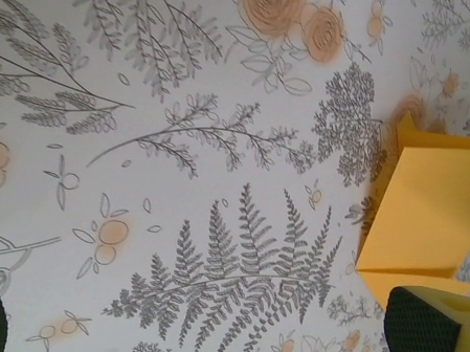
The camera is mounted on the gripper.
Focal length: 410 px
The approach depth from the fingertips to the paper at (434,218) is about 6.2 in.
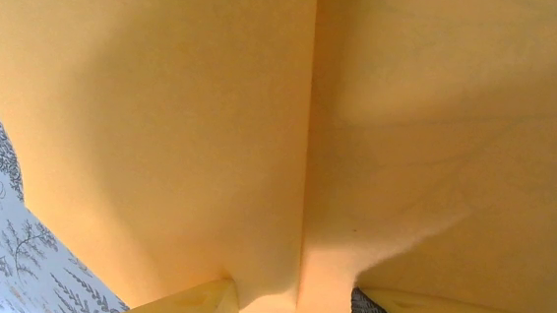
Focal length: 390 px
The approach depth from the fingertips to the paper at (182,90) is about 0.3 in.
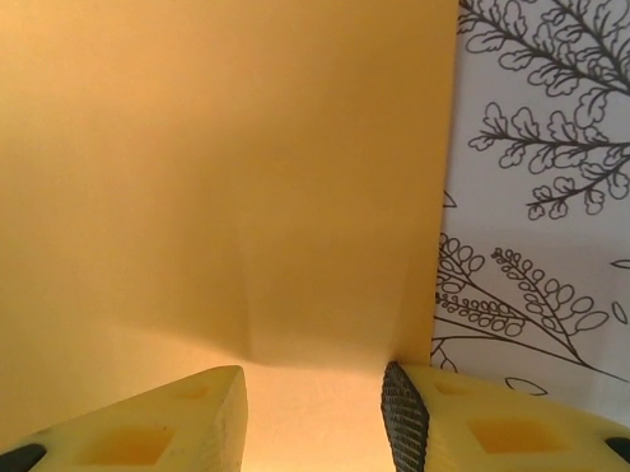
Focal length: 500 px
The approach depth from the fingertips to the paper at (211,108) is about 0.5 in.
